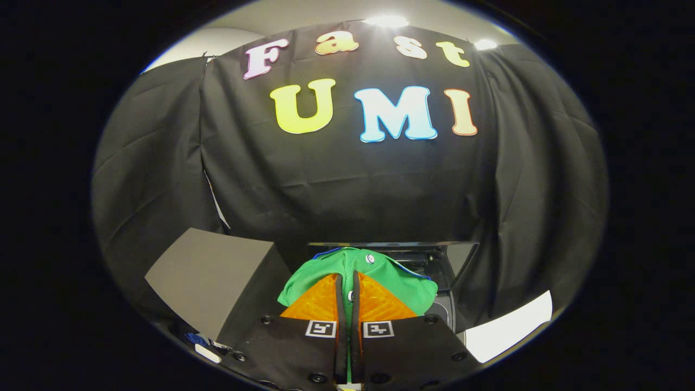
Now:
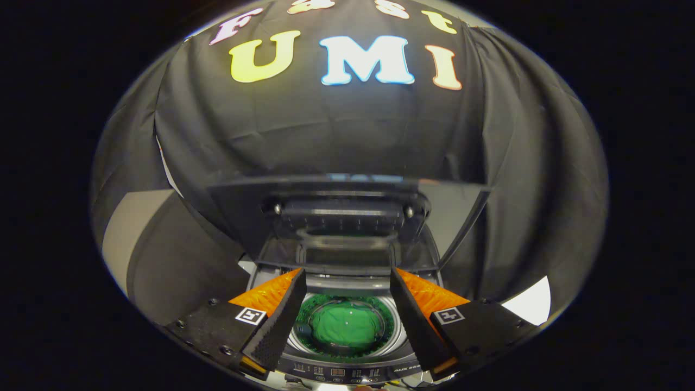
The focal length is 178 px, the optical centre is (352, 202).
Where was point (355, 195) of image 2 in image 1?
[402, 251]
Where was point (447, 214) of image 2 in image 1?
[454, 258]
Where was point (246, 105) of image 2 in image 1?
[295, 157]
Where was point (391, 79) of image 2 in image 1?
[418, 136]
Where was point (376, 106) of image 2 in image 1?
[406, 161]
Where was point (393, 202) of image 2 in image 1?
[420, 254]
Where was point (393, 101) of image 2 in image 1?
[420, 156]
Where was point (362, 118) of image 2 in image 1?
[395, 173]
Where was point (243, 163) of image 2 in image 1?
[293, 207]
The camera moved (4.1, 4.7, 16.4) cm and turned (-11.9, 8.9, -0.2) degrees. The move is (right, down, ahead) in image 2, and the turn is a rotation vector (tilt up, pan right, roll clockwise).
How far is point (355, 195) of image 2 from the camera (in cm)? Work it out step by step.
Match in image 1: (402, 251)
Lens distortion: too large to triangulate
Estimated depth ≈ 18.6 cm
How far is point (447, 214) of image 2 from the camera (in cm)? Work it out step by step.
Match in image 1: (454, 258)
Lens distortion: too large to triangulate
Estimated depth ≈ 20.6 cm
